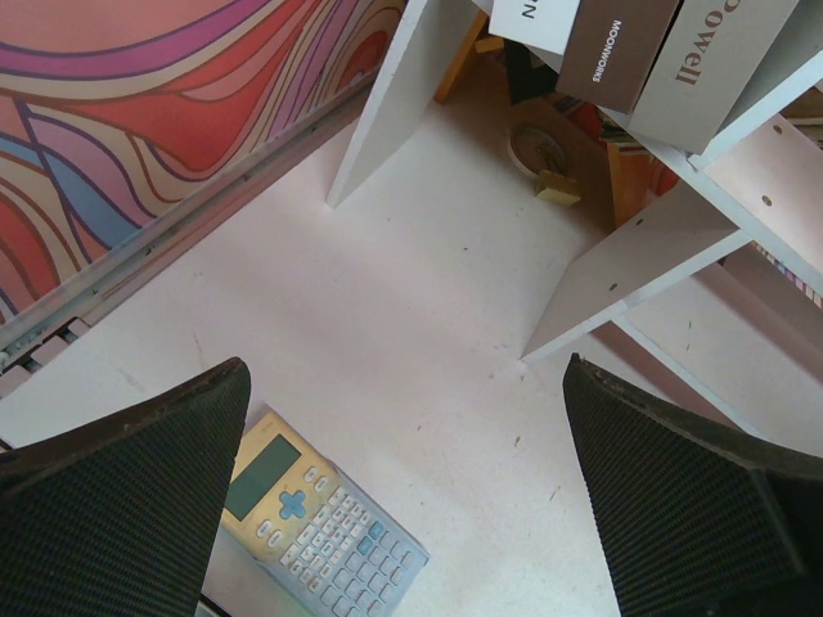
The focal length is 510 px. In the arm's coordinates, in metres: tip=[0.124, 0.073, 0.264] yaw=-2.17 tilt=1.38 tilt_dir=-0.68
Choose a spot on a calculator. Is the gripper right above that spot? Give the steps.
Calculator: at (310, 526)
Spot straight below the gripper: (269, 486)
Error right in the image ~ 0.031 m
Error up in the image ~ -0.025 m
Image right, in the arm's axes = (cos(yaw), sin(yaw)) = (cos(-2.17), sin(-2.17)) = (-0.564, -0.826)
Image up, in the arm's axes = (-sin(yaw), cos(yaw)) = (0.826, -0.564)
Move = error right * image right + error up * image up = 0.031 * (-0.564, -0.826) + (-0.025) * (0.826, -0.564) = (-0.038, -0.012) m
Goal = tip + move = (0.124, 0.073) + (-0.038, -0.012) = (0.086, 0.061) m
Length of the move = sqrt((-0.038)**2 + (-0.012)**2) = 0.040 m
Lined up (within 0.02 m)? 0.040 >= 0.02, so no
